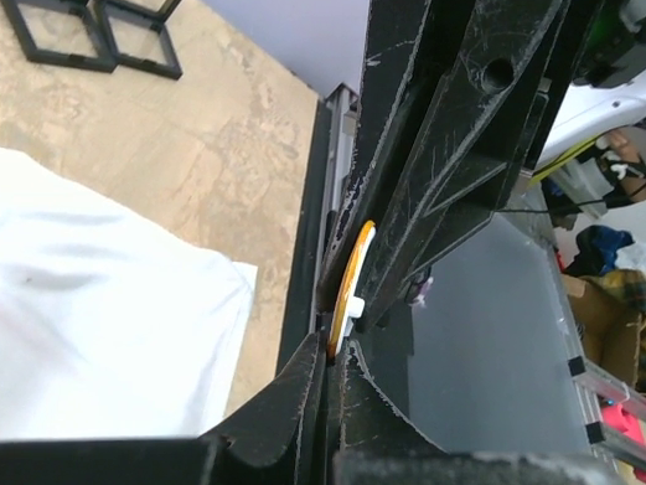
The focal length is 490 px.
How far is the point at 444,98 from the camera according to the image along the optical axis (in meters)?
0.13

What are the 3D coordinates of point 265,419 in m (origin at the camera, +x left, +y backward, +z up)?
(0.010, -0.082, -0.030)

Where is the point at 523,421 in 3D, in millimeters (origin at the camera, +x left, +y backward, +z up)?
(-261, -598, -232)

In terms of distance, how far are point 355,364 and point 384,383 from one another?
37.2cm

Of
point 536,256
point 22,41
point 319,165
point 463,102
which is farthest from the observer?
point 536,256

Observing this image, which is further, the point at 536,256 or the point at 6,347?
the point at 536,256

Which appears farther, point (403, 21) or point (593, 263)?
point (593, 263)

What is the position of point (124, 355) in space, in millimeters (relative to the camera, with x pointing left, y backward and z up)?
(131, -325, -75)

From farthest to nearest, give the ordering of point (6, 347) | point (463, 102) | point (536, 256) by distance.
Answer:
point (536, 256) > point (6, 347) > point (463, 102)

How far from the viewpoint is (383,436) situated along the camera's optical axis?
0.240 ft

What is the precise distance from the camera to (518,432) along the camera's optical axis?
0.58 metres

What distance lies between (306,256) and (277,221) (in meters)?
0.05

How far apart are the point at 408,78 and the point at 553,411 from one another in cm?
67.5

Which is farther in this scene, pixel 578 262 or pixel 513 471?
pixel 578 262

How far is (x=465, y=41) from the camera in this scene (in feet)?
0.42

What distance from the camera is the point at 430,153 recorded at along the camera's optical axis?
132 millimetres

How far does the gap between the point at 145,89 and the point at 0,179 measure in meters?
0.18

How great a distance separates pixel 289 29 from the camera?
674mm

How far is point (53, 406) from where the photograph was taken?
0.933 ft

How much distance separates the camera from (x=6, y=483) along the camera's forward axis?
32mm

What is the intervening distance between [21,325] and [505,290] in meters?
0.66

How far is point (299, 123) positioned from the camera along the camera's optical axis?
619 millimetres

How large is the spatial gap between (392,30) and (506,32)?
32mm
